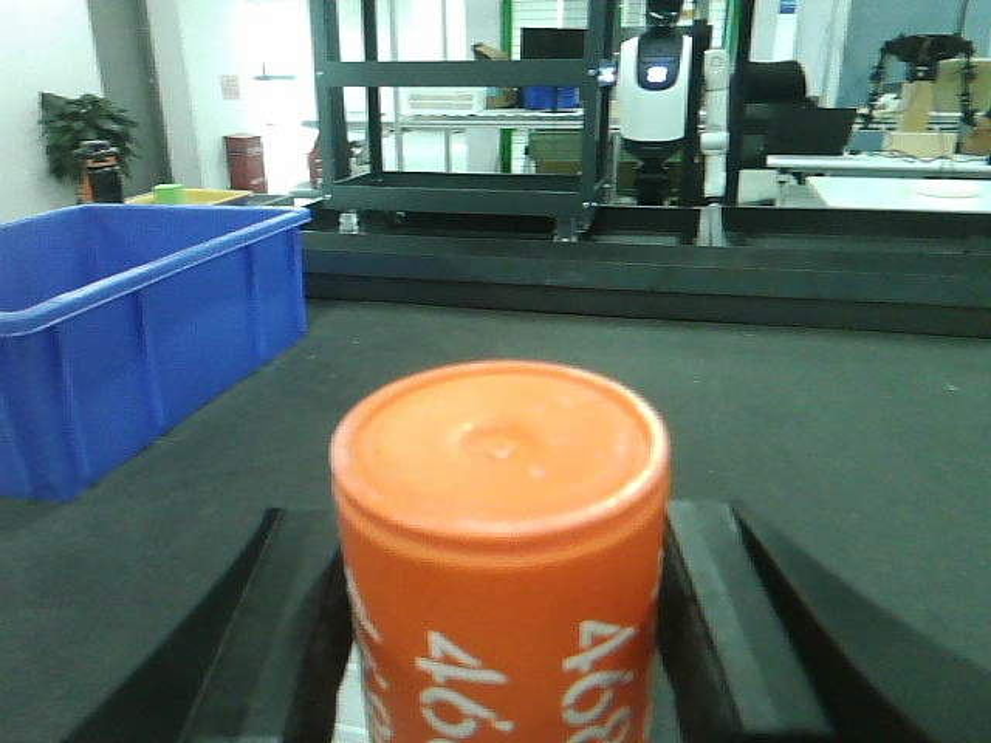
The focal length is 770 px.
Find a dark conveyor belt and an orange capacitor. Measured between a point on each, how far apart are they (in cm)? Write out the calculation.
Dark conveyor belt: at (807, 420), depth ≈ 77.6 cm
Orange capacitor: at (505, 542), depth ≈ 8.3 cm
Difference in the image plane ≈ 31.7 cm
Depth difference = 77.6 - 8.3 = 69.3 cm
Distance = sqrt(difference in the image plane^2 + depth difference^2) = sqrt(31.7^2 + 69.3^2) = 76.2 cm
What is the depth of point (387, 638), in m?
0.094
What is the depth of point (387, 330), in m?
1.051
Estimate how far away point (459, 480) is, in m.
0.092
